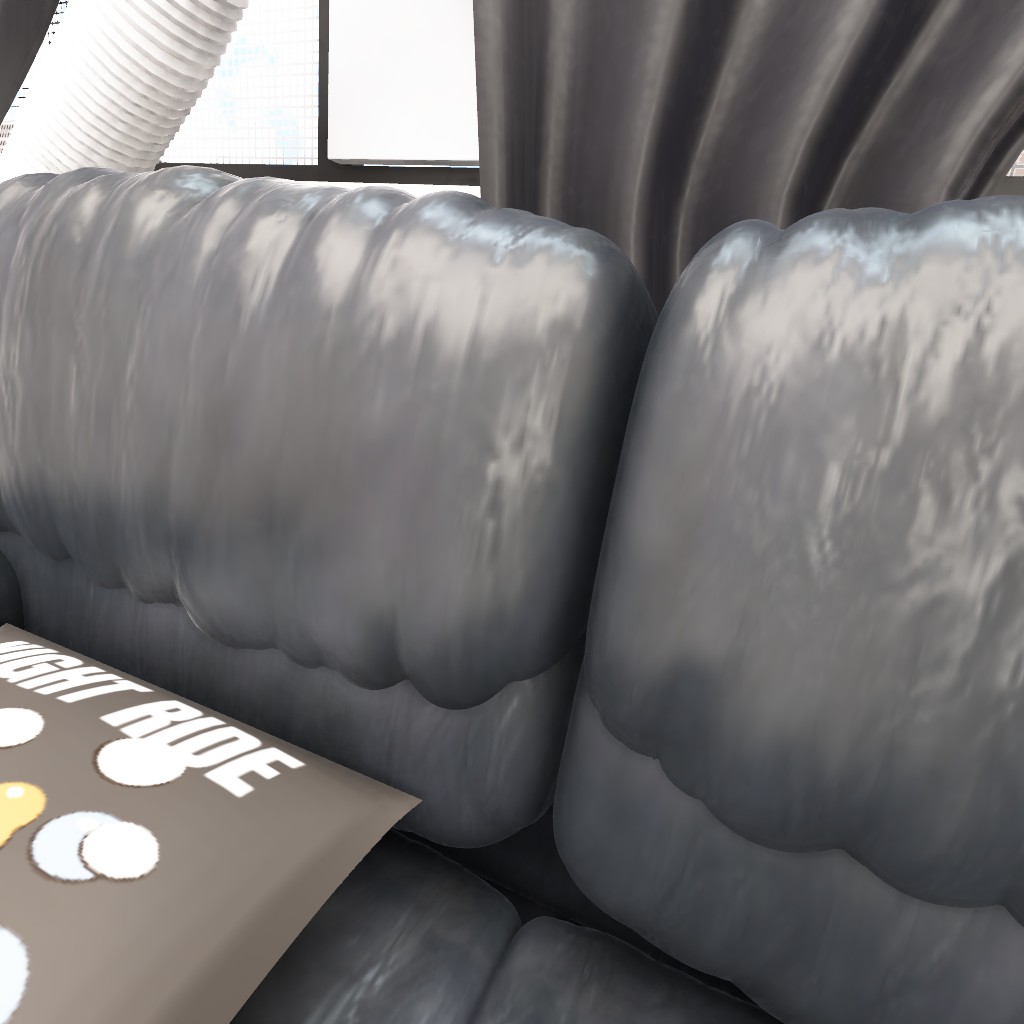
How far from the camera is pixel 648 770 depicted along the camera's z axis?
1.059 feet

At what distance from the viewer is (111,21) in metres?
0.612

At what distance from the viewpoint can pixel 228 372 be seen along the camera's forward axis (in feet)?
1.232

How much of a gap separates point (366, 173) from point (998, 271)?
809 millimetres

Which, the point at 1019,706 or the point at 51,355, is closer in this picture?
the point at 1019,706

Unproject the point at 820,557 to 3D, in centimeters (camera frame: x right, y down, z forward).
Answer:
(13.5, 2.0, 26.0)

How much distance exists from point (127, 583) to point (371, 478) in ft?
0.826

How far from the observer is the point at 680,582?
28.6cm

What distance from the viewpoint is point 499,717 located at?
1.197 feet

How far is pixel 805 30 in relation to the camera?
502mm

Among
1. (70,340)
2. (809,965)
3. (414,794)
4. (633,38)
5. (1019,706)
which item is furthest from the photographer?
(633,38)

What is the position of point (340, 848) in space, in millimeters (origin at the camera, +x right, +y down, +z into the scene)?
(-93, 182, 319)

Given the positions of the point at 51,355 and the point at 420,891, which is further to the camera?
the point at 51,355

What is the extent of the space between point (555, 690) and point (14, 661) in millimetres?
362

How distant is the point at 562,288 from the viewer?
31.9cm

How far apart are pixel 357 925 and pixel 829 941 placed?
10.31 inches

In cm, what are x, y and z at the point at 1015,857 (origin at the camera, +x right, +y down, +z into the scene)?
(21.2, 14.5, 24.8)

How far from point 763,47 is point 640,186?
15.7 centimetres

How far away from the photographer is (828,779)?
0.874 ft

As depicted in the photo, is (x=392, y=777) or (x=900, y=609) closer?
(x=900, y=609)

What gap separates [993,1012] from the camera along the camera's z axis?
10.58 inches

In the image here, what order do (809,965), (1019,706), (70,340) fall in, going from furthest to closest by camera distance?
(70,340) → (809,965) → (1019,706)

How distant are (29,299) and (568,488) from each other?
1.424 feet
